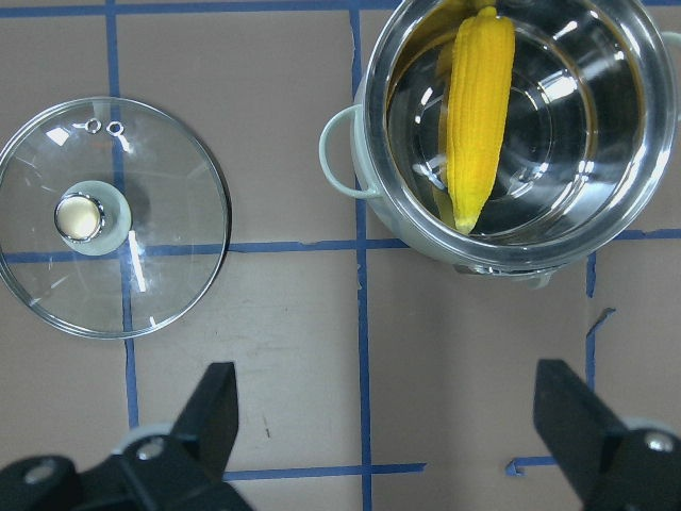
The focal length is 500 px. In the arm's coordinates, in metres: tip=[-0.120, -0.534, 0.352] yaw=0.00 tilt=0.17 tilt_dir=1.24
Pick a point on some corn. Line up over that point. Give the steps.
Corn: pixel (483, 50)
Spot straight below the gripper: (349, 278)
Gap right in the image: about 0.108 m
Gap up in the image: about 0.194 m
Image right, in the arm's axes = (cos(yaw), sin(yaw)) = (cos(0.00), sin(0.00)) = (1.000, 0.000)
Image up, in the arm's axes = (-sin(yaw), cos(yaw)) = (0.000, 1.000)
Move = gap right * image right + gap up * image up = 0.108 * (1.000, 0.000) + 0.194 * (0.000, 1.000) = (0.108, 0.194) m
New position = tip + move = (-0.120, -0.534) + (0.108, 0.194) = (-0.012, -0.340) m
Distance to move = sqrt(0.108^2 + 0.194^2) = 0.222 m
Already lined up (within 0.02 m)? 0.222 >= 0.02, so no
